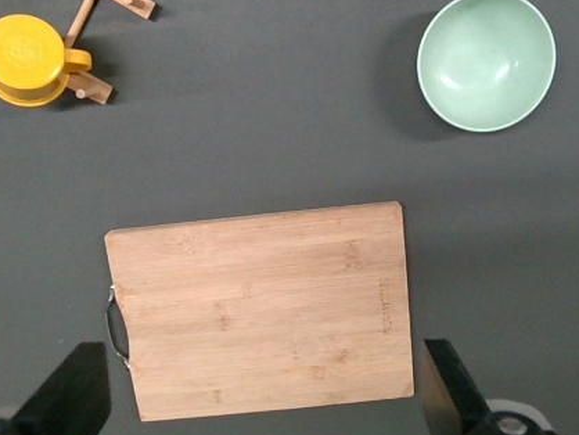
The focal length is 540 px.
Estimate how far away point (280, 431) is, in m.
0.657
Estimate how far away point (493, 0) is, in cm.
52.9
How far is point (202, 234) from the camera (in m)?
0.593
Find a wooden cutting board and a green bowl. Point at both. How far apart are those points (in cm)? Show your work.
Wooden cutting board: at (261, 312), depth ≈ 61.2 cm
Green bowl: at (485, 63), depth ≈ 55.9 cm
Gap across the image ≈ 36.3 cm
Depth gap = 61.2 - 55.9 = 5.3 cm
Total distance = √(gap across the image² + depth gap²) = √(36.3² + 5.3²) = 36.7 cm
